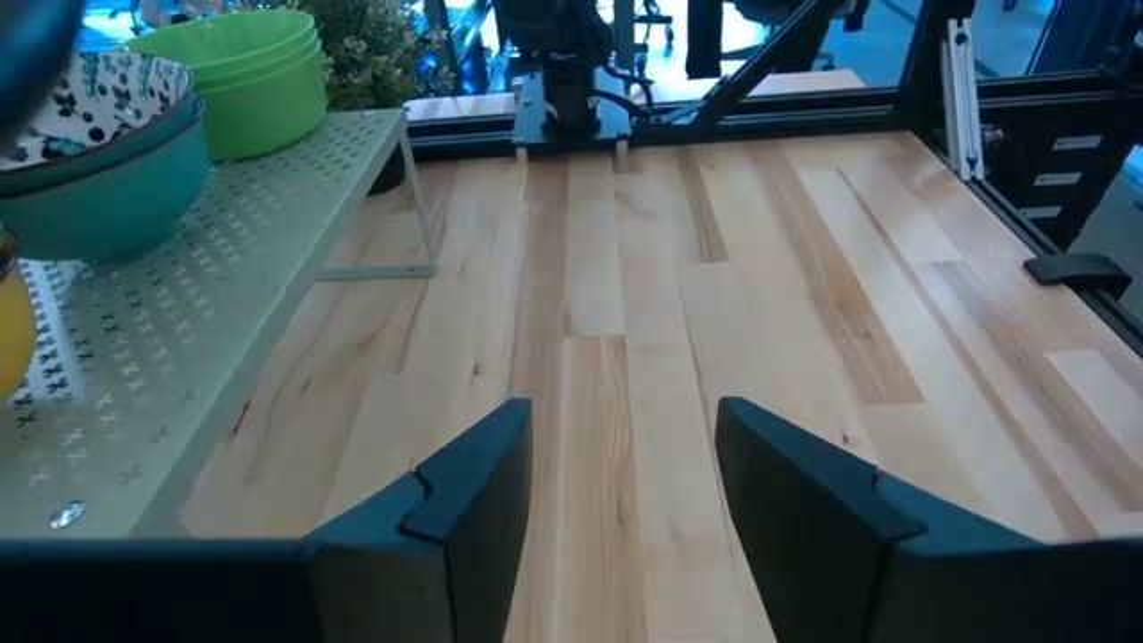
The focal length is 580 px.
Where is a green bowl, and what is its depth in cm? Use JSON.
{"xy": [268, 109], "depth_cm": 33.6}
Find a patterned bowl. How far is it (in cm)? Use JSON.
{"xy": [120, 88], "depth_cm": 29.1}
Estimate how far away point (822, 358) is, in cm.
37.6
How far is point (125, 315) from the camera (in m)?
0.24
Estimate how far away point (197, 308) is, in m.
0.24
